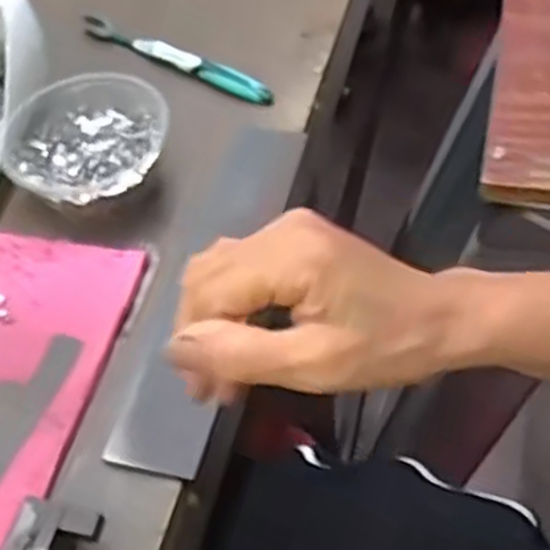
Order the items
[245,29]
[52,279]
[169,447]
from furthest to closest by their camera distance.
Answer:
1. [245,29]
2. [52,279]
3. [169,447]

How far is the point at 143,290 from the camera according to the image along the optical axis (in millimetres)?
481

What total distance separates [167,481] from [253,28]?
0.363 meters

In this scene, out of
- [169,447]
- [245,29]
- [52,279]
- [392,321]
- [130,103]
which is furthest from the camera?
[245,29]

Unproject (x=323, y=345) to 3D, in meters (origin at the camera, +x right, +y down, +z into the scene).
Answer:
(0.018, 0.026, 0.310)

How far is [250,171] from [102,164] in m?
0.099

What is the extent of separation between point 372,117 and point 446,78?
0.163m

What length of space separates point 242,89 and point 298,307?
0.988 ft

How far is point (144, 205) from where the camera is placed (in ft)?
1.716

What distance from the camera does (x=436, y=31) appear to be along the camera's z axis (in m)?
1.514

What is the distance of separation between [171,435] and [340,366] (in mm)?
140

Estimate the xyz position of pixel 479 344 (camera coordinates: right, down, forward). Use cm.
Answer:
(8.1, 2.7, 33.6)

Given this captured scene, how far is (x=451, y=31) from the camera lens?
1.515 meters

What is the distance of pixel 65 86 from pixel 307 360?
31.3 centimetres

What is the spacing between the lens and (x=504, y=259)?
0.622 metres

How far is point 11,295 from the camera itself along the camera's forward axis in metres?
0.478

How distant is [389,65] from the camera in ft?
4.900

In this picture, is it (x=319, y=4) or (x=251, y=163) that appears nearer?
(x=251, y=163)

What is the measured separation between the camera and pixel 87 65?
25.11 inches

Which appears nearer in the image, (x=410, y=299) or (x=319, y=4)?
(x=410, y=299)

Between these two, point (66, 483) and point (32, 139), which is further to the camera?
point (32, 139)

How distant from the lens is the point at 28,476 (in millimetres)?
411

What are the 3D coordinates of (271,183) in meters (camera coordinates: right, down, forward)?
(-0.002, -0.056, 0.502)
